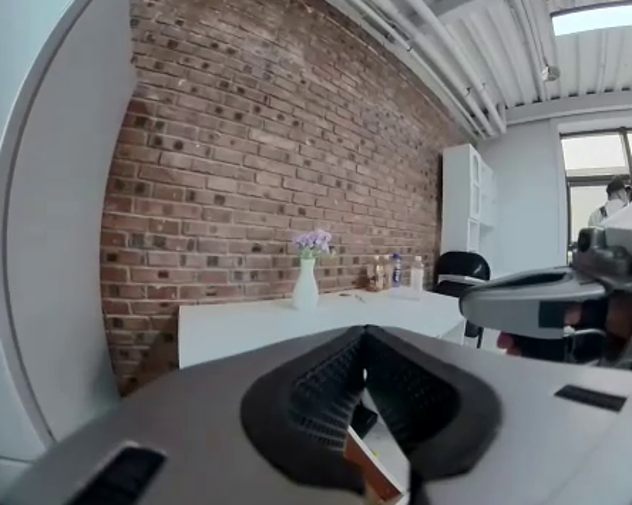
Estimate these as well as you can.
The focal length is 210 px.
farther target (the desk at (266, 325), the surface at (507, 206)): the surface at (507, 206)
distance to the surface at (439, 288) minus distance to the surface at (227, 71): 35 inches
3D distance between the surface at (259, 154) and the desk at (266, 325): 27 inches
Distance (the surface at (403, 124), the surface at (507, 206)): 77 inches
